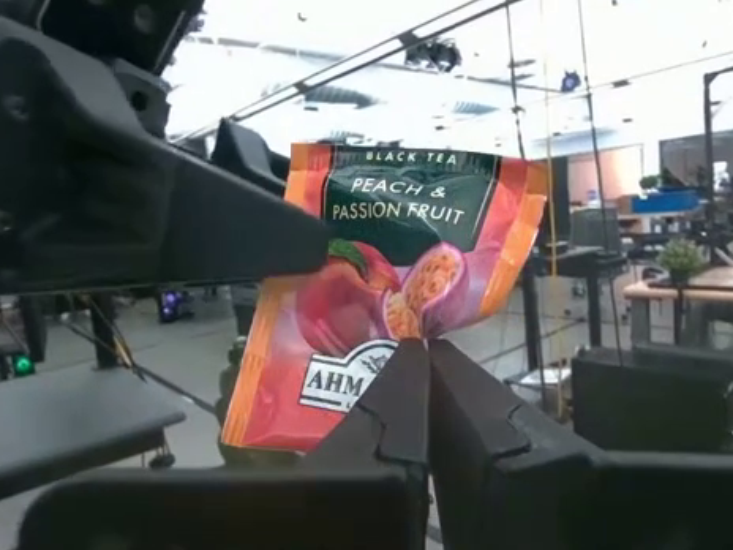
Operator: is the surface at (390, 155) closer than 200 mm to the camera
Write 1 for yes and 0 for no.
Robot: 1
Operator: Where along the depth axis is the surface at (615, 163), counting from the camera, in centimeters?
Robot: It's about 416 cm away.
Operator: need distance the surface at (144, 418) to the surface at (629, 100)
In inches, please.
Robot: Looks like 178 in.
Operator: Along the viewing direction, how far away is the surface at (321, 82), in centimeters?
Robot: The camera is 462 cm from the surface at (321, 82).
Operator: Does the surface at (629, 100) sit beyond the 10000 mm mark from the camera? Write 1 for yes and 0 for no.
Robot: 0
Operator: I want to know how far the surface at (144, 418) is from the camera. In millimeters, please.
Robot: Roughly 937 mm.
